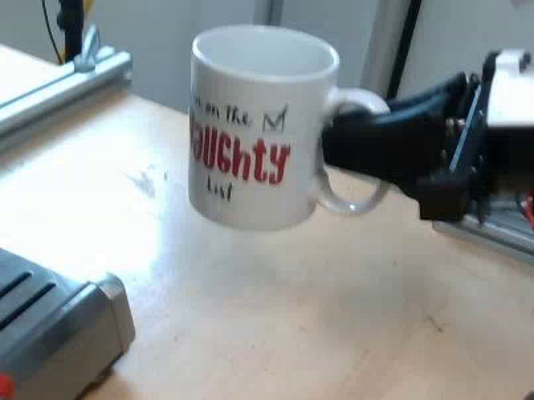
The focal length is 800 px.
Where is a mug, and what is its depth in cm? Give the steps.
Location: (255, 135)
Edge pixels: (287, 29), (287, 228)
Apparent size = 228 - 29 = 199 px
Real size ~ 11.6 cm
Distance from the camera = focal length * real size / apparent size = 800 * 11.6 / 199 = 46.6 cm
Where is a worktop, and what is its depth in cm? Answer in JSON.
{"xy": [361, 374], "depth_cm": 49.7}
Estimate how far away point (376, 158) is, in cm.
42.2
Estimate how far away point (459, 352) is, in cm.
52.7
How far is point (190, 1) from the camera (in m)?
1.475
